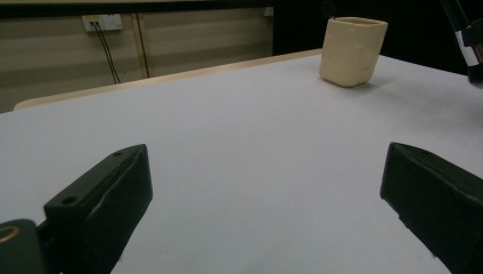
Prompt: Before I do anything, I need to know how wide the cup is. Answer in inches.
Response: 3.8 inches

